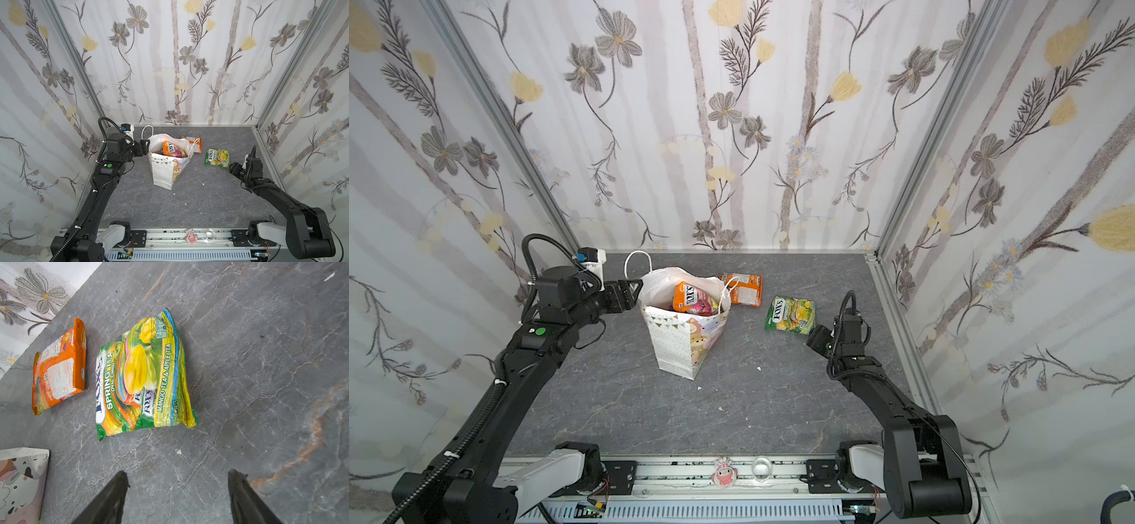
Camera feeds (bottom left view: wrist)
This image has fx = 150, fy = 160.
Q: Looking down the gripper's axis, how far ahead of the tips is the green packet at (141,374)?
A: Approx. 3.7 inches.
Q: what's the side-to-side gap from the fingers to the green packet at (141,374)
A: Left: 1.4 inches.
